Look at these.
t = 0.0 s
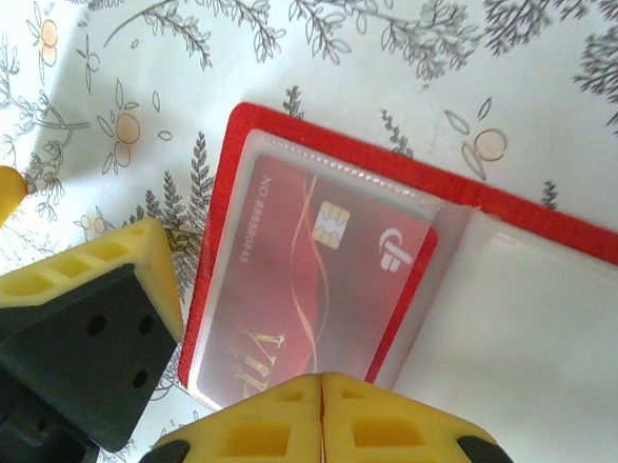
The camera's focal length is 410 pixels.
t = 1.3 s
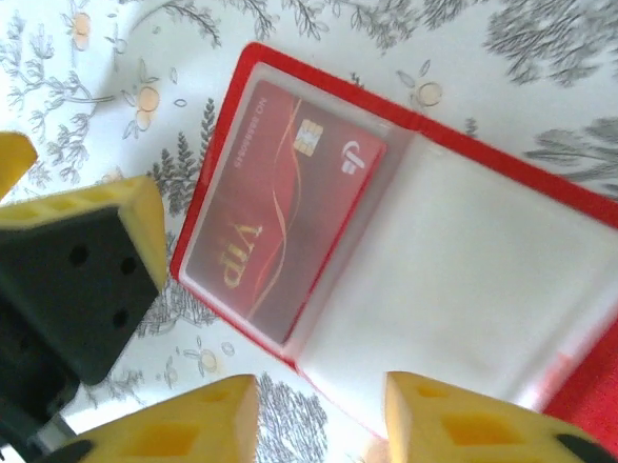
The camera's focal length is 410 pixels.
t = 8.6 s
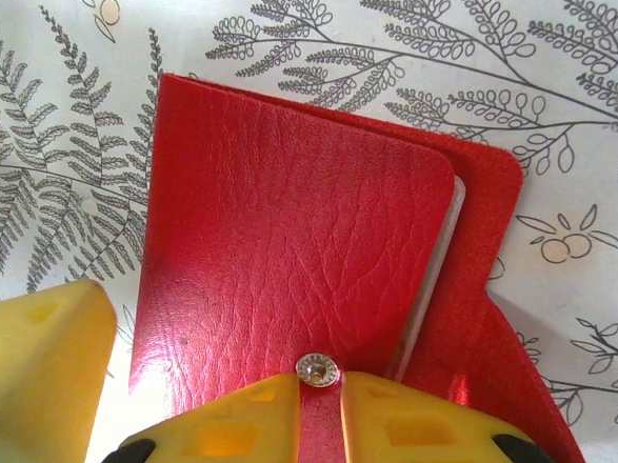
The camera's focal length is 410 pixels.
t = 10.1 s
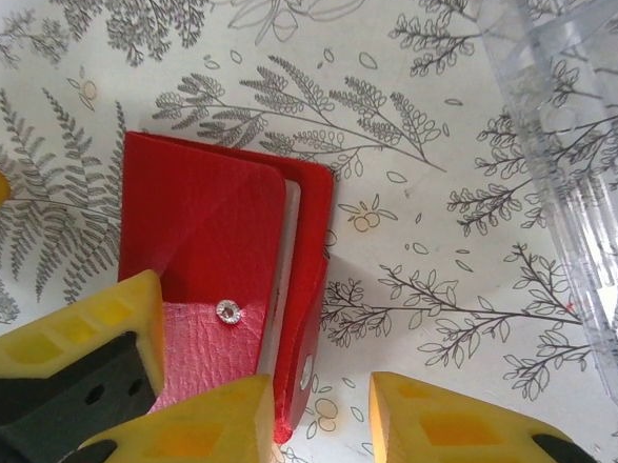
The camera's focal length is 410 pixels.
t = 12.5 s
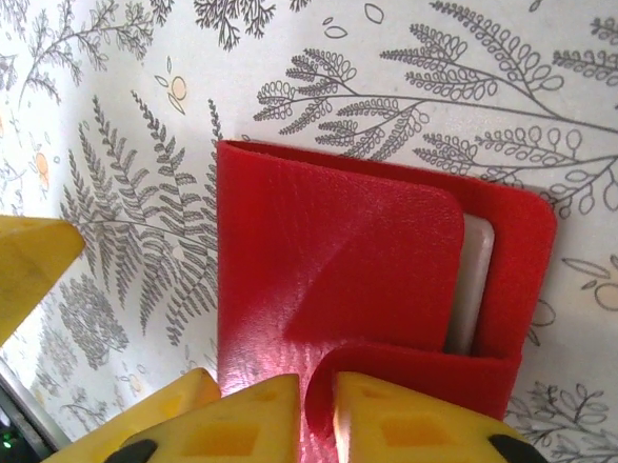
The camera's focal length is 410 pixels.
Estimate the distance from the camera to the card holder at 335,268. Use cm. 9.2 centimeters
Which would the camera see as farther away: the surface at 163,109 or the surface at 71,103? The surface at 71,103
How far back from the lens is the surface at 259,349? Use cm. 11.6 centimeters
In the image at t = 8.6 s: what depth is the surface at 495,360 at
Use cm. 8.1 centimeters
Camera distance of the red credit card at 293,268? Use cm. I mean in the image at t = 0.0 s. 12.5 centimeters
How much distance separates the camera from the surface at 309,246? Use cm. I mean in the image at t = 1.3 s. 15.1 centimeters
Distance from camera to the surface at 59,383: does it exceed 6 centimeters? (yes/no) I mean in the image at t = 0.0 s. Yes
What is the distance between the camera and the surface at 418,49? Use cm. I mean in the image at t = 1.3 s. 13.3 centimeters
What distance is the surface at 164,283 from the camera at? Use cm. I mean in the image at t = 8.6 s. 11.2 centimeters
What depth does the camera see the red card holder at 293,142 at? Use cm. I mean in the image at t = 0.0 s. 12.1 centimeters
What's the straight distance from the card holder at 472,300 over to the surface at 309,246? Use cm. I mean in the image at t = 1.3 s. 5.9 centimeters
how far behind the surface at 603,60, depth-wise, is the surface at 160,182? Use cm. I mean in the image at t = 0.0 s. 6.6 centimeters
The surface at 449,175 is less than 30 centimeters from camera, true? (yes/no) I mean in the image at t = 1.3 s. Yes
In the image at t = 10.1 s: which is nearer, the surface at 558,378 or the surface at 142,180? The surface at 558,378
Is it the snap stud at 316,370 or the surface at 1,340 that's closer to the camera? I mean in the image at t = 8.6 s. The surface at 1,340
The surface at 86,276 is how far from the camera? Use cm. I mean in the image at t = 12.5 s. 20.9 centimeters
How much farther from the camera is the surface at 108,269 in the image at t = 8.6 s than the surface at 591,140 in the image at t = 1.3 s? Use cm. 2.1 centimeters
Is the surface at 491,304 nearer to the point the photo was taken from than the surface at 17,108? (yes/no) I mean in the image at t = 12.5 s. Yes
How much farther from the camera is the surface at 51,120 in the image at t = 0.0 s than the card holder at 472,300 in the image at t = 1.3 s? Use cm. 4.3 centimeters
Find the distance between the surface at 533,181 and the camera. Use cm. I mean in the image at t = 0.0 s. 9.3 centimeters
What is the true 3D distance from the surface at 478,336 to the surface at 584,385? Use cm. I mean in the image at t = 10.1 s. 3.2 centimeters
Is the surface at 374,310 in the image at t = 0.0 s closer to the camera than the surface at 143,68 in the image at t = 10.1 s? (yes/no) Yes
